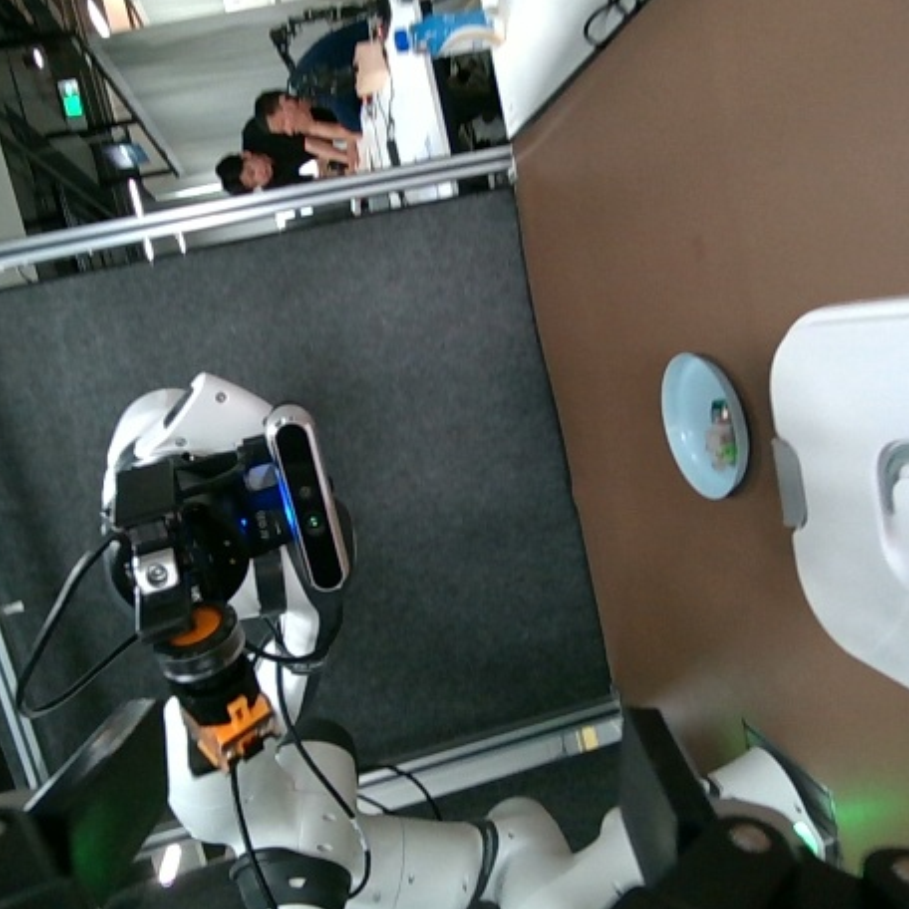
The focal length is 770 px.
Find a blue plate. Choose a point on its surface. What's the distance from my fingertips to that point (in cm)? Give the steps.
Where the fingertips would meet: at (400, 723), depth: about 16.4 cm
Blue plate: at (706, 423), depth: about 94.3 cm
Ahead = object depth - fingertip depth = 94.3 - 16.4 = 77.9 cm
Right of the fingertips: about 32.3 cm
Down from the fingertips: about -8.3 cm
Distance = sqrt(ahead^2 + right^2 + down^2) = sqrt(77.9^2 + 32.3^2 + (-8.3)^2) = 84.7 cm
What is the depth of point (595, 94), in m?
1.064
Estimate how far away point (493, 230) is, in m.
1.564
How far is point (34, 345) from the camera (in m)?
1.485
